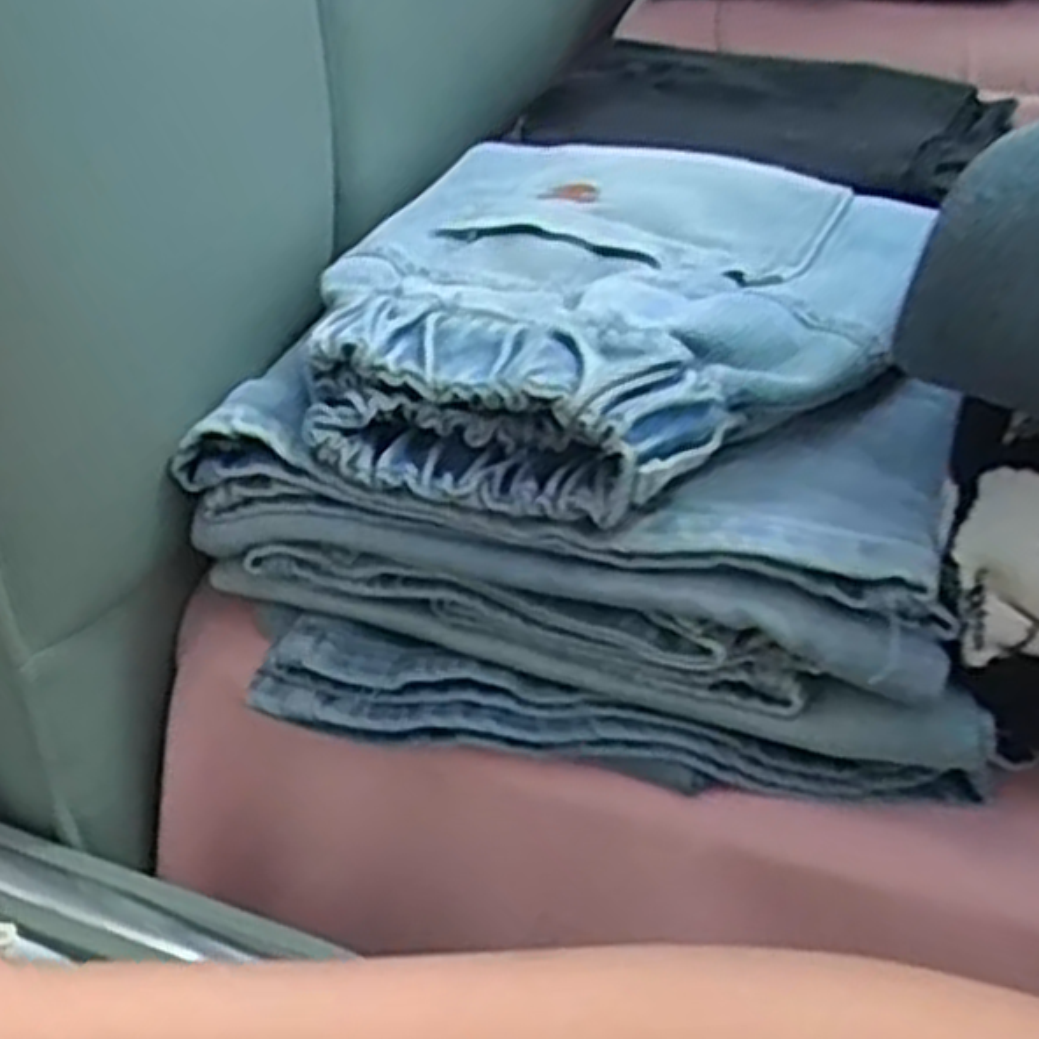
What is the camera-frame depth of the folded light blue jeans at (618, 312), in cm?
46.3
